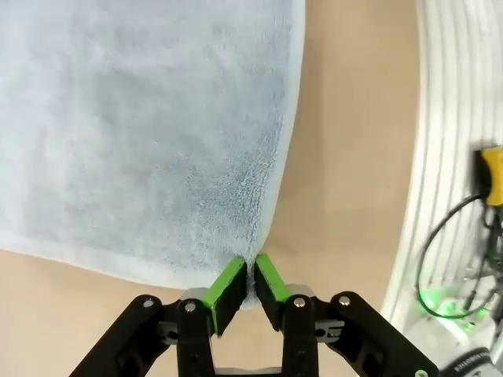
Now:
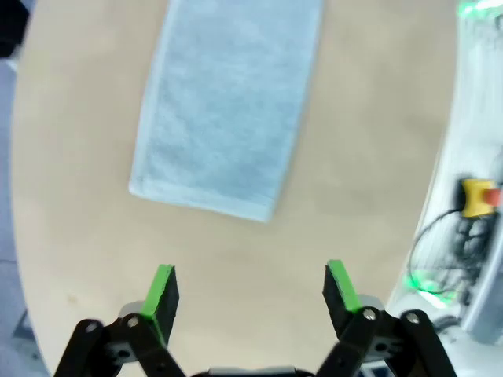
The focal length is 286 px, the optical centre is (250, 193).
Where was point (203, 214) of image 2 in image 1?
[46, 262]
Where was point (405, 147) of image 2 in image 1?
[336, 107]
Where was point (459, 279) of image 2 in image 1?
[491, 292]
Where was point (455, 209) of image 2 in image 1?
[477, 195]
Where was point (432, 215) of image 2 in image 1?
[443, 209]
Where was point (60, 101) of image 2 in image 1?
out of view
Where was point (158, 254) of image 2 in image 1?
[30, 308]
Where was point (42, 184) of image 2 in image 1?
out of view
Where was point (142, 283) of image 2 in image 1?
[33, 337]
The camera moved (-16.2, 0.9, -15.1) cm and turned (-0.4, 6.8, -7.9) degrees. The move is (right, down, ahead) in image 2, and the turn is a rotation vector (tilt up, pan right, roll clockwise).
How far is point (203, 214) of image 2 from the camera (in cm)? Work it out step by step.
In image 1: (46, 262)
Lens distortion: too large to triangulate
Estimated depth ≈ 33.8 cm
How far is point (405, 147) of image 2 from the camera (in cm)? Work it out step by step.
In image 1: (336, 107)
Lens distortion: too large to triangulate
Estimated depth ≈ 34.0 cm
